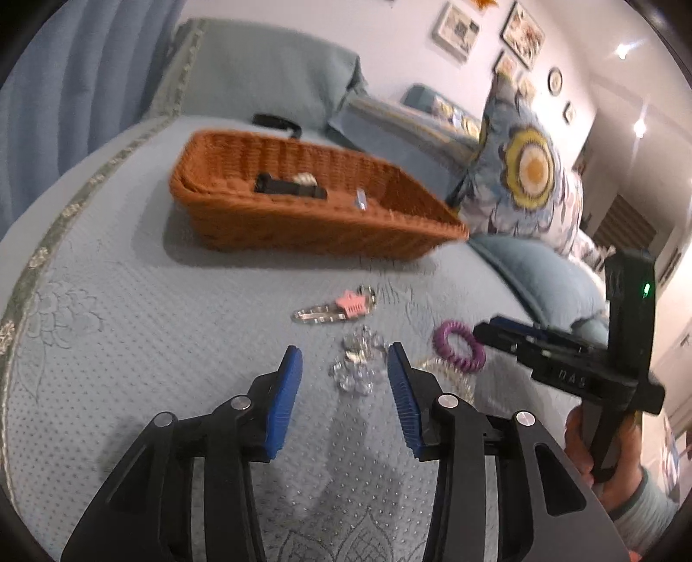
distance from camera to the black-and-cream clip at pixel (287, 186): 17.9 cm
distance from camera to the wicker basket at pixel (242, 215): 16.5 cm
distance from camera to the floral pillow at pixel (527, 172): 40.5 cm
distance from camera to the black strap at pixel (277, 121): 80.3 cm
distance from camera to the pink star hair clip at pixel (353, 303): 19.1 cm
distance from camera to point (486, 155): 42.3 cm
